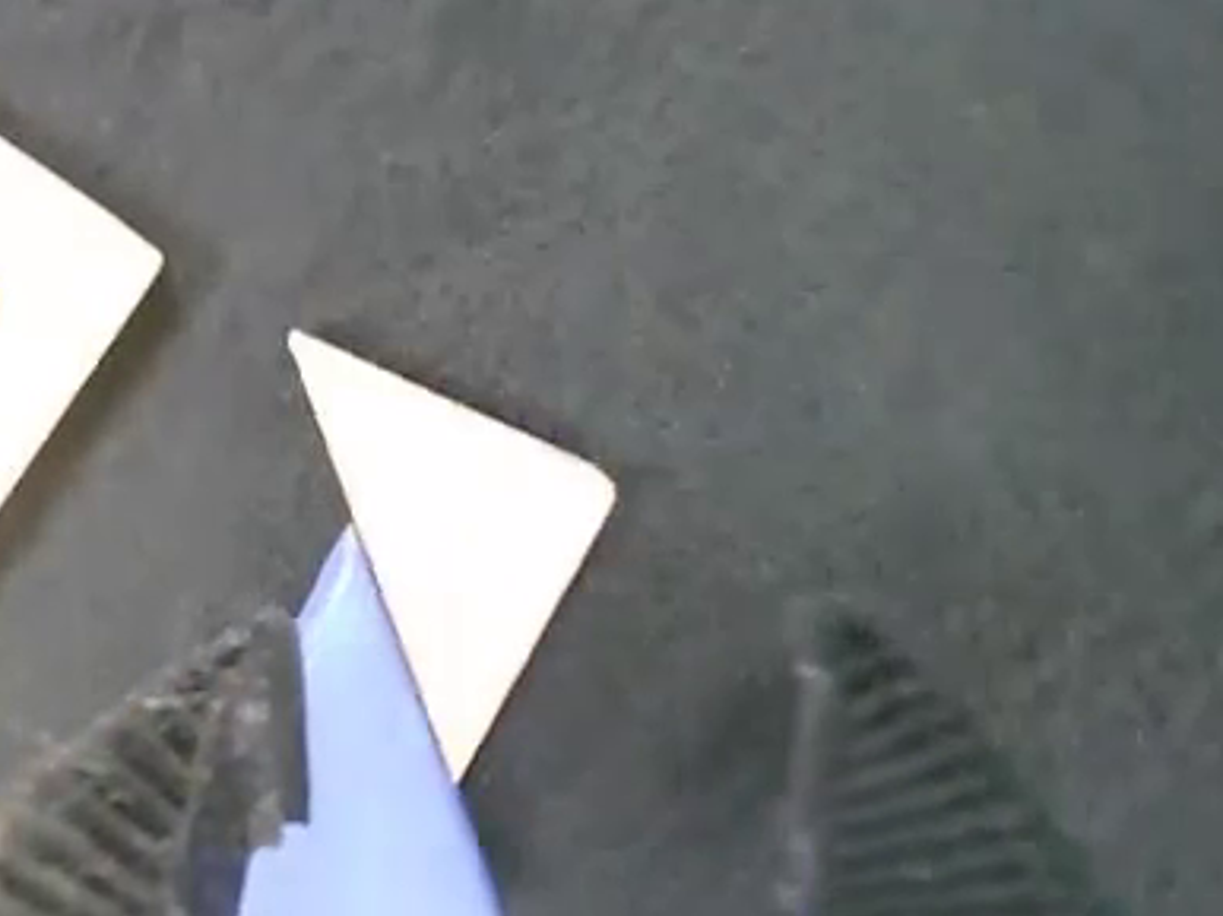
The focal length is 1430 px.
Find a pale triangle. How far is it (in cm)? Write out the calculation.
Location: (457, 540)
Edges: (369, 557), (597, 470)
Span in the image = sqrt((597 - 369)^2 + (557 - 470)^2) = 244 px
True span ≈ 2.4 cm
Depth = focal length * true span / span in the image = 1430 * 2.4 / 244 = 14.1 cm
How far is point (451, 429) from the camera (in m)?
0.141
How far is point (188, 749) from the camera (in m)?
0.105
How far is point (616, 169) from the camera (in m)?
0.139
